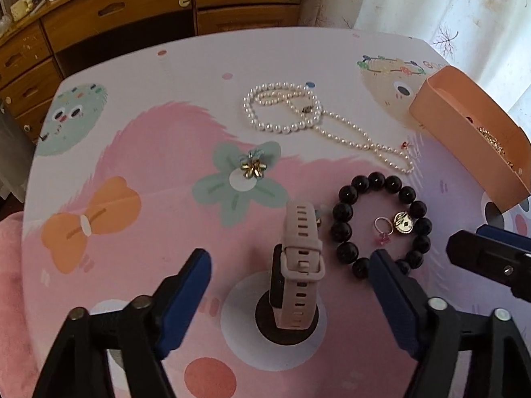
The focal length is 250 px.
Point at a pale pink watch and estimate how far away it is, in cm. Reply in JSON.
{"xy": [302, 263], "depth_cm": 10.9}
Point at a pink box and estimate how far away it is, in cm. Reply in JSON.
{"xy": [450, 105], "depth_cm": 20.7}
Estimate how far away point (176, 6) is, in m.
0.515
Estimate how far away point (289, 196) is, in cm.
18.7
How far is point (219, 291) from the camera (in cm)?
14.8
